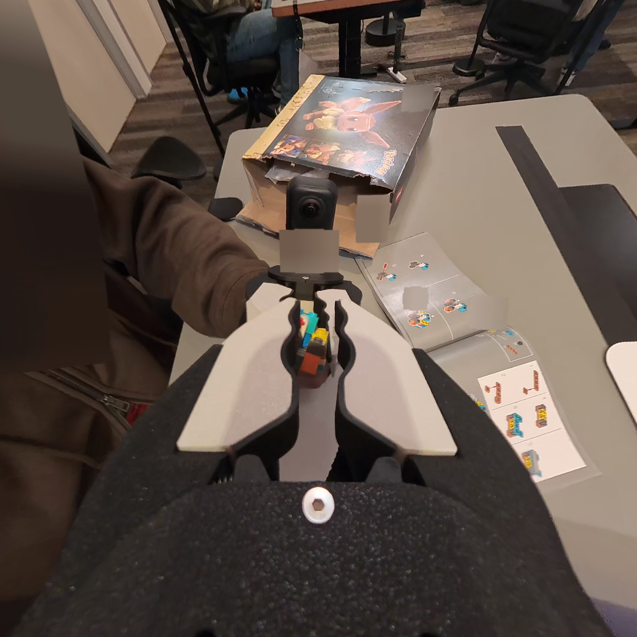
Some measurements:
Q: For this image, is the spot at (390, 275) less than 56 centimetres away from the camera? (Y/N)
A: Y
Q: Say the depth of the grey table at (500, 155). Round it. Don't use digits.
A: fifty centimetres
Q: Does the camera see the white tray at (624, 372) from a shorter distance than the assembly at (312, 351)? (Y/N)
A: N
Q: distance from camera to the spot at (613, 445)? Round it. Don't use digits.
A: twenty-eight centimetres
